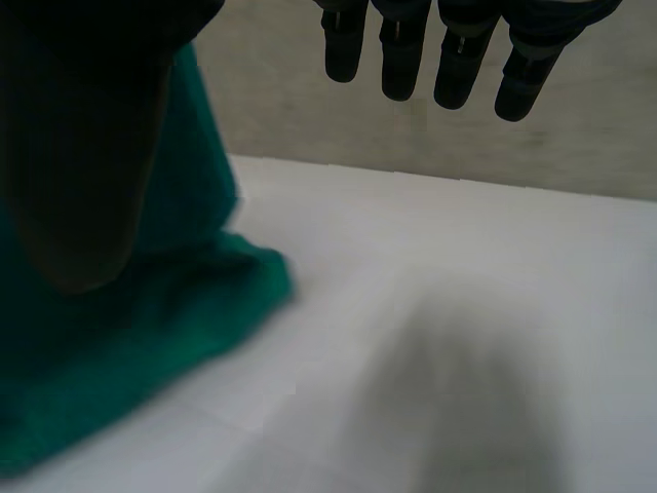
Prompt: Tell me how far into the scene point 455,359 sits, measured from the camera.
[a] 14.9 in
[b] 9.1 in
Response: b

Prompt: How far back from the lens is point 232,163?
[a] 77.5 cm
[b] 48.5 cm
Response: a

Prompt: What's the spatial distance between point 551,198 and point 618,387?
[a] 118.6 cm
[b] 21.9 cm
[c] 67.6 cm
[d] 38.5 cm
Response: d

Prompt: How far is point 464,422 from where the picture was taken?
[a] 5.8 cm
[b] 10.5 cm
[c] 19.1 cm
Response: c

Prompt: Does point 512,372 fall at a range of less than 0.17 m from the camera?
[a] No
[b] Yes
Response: a

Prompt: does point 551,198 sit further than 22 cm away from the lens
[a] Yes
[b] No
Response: a

